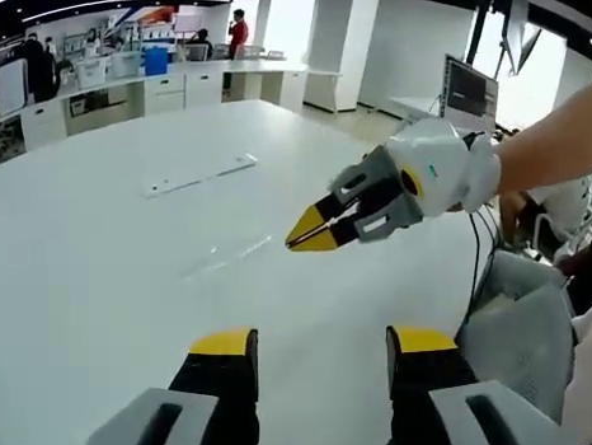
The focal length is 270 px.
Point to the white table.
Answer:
(71,280)

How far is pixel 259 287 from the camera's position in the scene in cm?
36.9

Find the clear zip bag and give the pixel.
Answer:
[226, 258]

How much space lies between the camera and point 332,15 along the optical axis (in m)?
3.256

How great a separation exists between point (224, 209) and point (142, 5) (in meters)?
6.996

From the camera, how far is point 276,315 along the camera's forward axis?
335mm

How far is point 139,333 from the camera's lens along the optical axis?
27.5 centimetres

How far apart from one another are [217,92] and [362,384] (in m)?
2.803

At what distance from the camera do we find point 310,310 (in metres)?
0.348

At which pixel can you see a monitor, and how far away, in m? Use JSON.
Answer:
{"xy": [470, 89], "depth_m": 0.701}

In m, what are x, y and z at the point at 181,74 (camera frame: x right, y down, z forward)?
(-1.119, -1.359, 2.087)

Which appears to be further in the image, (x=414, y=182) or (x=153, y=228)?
(x=153, y=228)

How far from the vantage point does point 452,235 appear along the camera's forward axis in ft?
1.713

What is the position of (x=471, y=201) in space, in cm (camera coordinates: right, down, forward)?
(13.3, -1.4, 17.3)

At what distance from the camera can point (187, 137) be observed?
2.489 feet

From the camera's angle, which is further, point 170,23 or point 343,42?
point 170,23

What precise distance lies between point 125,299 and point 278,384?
23.2 cm

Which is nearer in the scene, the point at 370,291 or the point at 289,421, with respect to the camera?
the point at 289,421

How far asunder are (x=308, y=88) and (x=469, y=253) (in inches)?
158.81

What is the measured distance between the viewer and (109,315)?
0.281 meters
